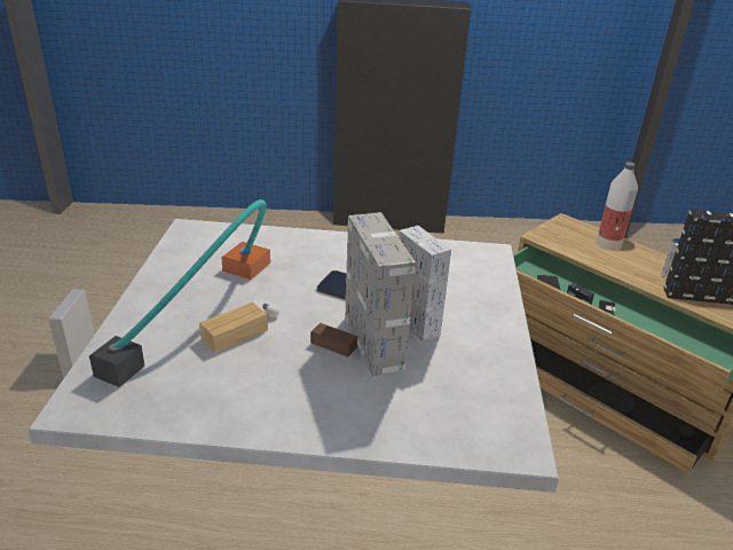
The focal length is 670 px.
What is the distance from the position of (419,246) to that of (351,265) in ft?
0.39

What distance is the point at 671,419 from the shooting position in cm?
234.8

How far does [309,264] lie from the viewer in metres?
1.35

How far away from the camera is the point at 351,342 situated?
3.601 feet

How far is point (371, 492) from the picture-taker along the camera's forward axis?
2054 mm

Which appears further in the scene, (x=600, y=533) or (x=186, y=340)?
(x=600, y=533)

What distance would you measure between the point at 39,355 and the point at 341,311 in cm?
177.6

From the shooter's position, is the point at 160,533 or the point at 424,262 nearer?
the point at 424,262

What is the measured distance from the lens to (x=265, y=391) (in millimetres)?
1027

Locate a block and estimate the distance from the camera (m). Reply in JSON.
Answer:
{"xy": [333, 339], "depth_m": 1.101}

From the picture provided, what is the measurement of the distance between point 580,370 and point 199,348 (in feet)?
5.98

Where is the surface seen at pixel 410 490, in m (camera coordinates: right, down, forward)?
(0.135, 0.661, 2.064)

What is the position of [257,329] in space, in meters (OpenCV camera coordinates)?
(-0.185, 0.092, 1.138)

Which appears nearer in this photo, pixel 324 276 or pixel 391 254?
pixel 391 254

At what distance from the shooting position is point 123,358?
1.01m

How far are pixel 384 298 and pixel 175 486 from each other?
1353 millimetres

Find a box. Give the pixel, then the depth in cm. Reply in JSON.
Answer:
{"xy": [378, 292], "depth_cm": 98.2}

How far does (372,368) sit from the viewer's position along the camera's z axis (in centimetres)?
105.8

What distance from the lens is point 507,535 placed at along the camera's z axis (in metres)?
1.94
